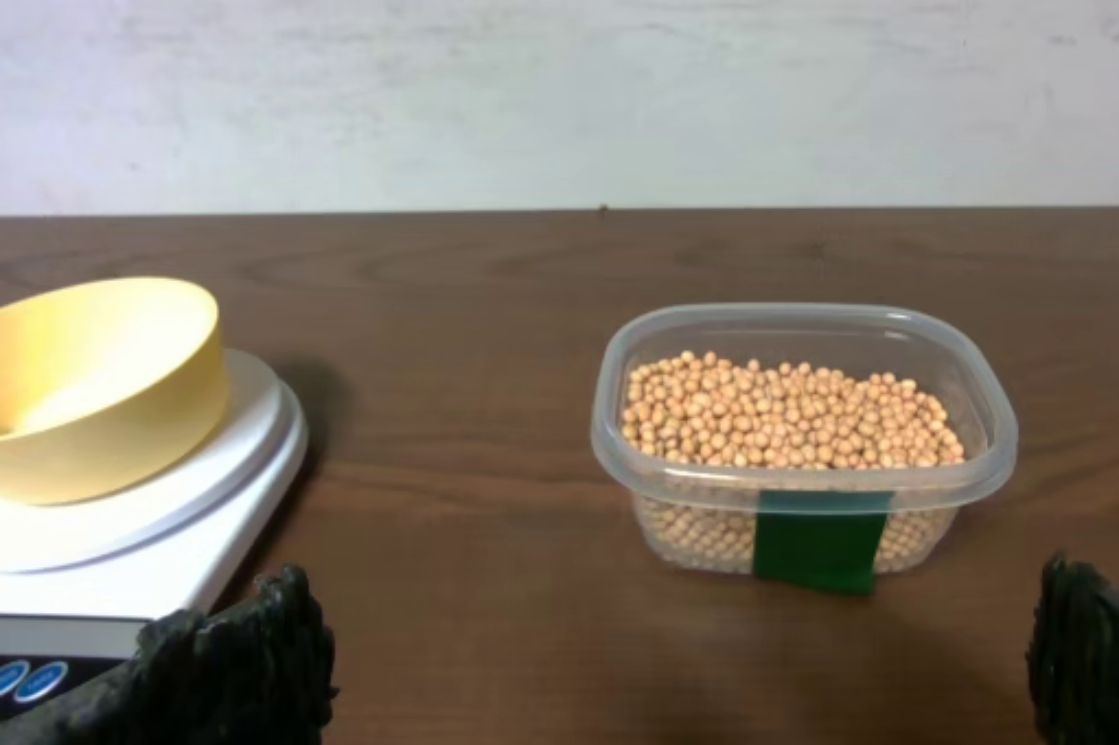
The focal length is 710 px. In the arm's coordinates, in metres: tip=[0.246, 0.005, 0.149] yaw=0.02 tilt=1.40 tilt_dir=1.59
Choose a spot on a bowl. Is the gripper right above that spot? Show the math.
Bowl: at (97, 353)
Going straight down, the gripper lands: below the picture
Gap right in the picture ≈ -0.273 m
Gap up in the picture ≈ 0.223 m
Picture right, in the arm's axes = (cos(yaw), sin(yaw)) = (cos(0.02), sin(0.02)) = (1.000, 0.020)
Picture up, in the arm's axes = (-sin(yaw), cos(yaw)) = (-0.020, 1.000)
Move = gap right × picture right + gap up × picture up = -0.273 × (1.000, 0.020) + 0.223 × (-0.020, 1.000) = (-0.277, 0.218) m
New position = tip + move = (0.246, 0.005) + (-0.277, 0.218) = (-0.031, 0.223) m
Distance to move = √((-0.277)² + 0.218²) = 0.352 m
Lined up (within 0.02 m)? 0.352 ≥ 0.02, so no
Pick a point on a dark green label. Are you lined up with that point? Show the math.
Dark green label: at (817, 546)
Going straight down, the gripper lands: below the picture
Gap right in the picture ≈ 0.053 m
Gap up in the picture ≈ 0.134 m
Picture right, in the arm's axes = (cos(yaw), sin(yaw)) = (cos(0.02), sin(0.02)) = (1.000, 0.020)
Picture up, in the arm's axes = (-sin(yaw), cos(yaw)) = (-0.020, 1.000)
Move = gap right × picture right + gap up × picture up = 0.053 × (1.000, 0.020) + 0.134 × (-0.020, 1.000) = (0.050, 0.135) m
New position = tip + move = (0.246, 0.005) + (0.050, 0.135) = (0.296, 0.140) m
Distance to move = √(0.050² + 0.135²) = 0.144 m
Lined up (within 0.02 m)? 0.144 ≥ 0.02, so no
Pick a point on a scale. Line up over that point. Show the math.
Scale: at (93, 566)
Going straight down, the gripper lands: below the picture
Gap right in the picture ≈ -0.236 m
Gap up in the picture ≈ 0.135 m
Picture right, in the arm's axes = (cos(yaw), sin(yaw)) = (cos(0.02), sin(0.02)) = (1.000, 0.020)
Picture up, in the arm's axes = (-sin(yaw), cos(yaw)) = (-0.020, 1.000)
Move = gap right × picture right + gap up × picture up = -0.236 × (1.000, 0.020) + 0.135 × (-0.020, 1.000) = (-0.239, 0.130) m
New position = tip + move = (0.246, 0.005) + (-0.239, 0.130) = (0.007, 0.135) m
Distance to move = √((-0.239)² + 0.130²) = 0.272 m
Lined up before the move (within 0.02 m)? 0.272 ≥ 0.02, so no
